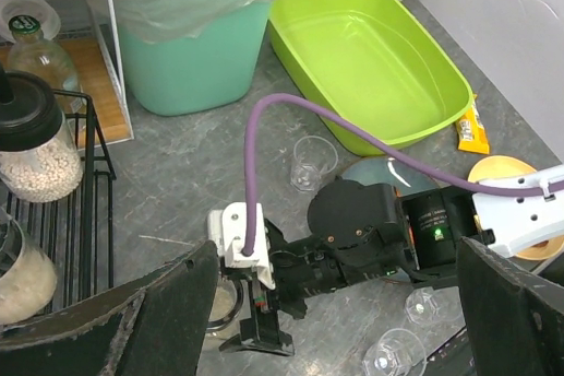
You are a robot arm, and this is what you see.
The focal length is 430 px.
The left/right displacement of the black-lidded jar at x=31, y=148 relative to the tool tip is 24.1 centimetres left.
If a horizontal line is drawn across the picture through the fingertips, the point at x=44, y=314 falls below it.
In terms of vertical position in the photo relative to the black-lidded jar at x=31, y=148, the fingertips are further down.
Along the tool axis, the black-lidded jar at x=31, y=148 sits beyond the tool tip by 16.2 centimetres.
